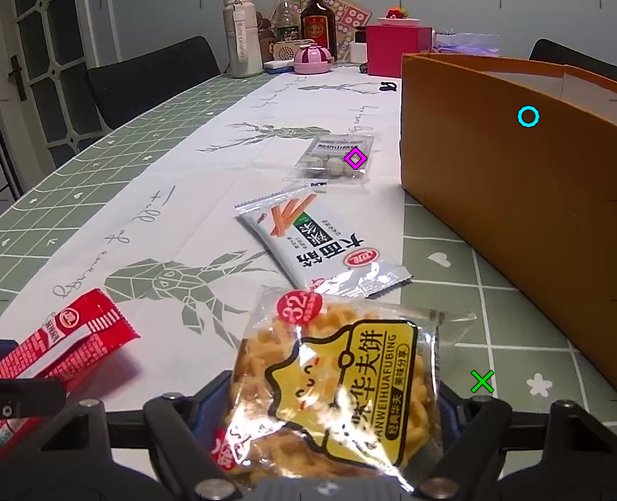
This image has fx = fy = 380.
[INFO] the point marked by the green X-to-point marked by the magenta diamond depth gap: 0.18m
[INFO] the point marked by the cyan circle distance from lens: 0.16m
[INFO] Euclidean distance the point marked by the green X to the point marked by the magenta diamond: 0.23m
